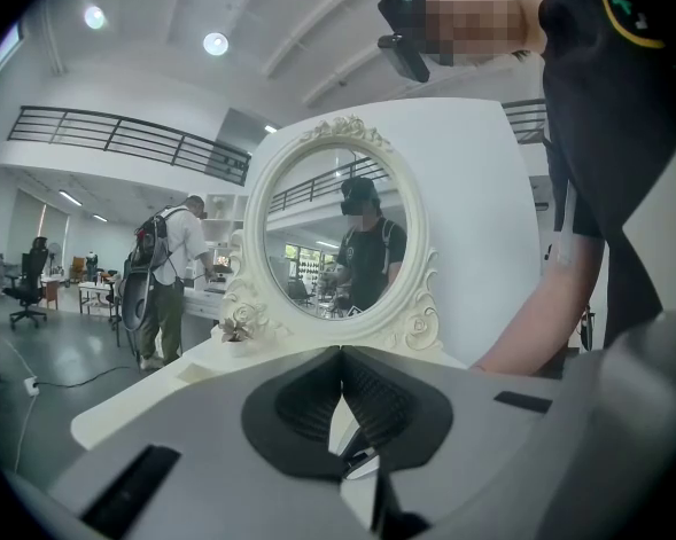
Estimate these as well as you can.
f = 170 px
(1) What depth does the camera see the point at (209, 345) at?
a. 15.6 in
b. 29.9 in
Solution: a
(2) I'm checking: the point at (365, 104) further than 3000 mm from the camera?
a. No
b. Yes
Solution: a
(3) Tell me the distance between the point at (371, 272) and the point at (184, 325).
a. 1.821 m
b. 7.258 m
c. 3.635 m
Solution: a
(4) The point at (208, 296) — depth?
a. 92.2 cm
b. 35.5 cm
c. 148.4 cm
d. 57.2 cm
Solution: c
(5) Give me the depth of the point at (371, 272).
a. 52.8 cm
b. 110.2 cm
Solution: a
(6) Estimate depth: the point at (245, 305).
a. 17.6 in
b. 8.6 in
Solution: a
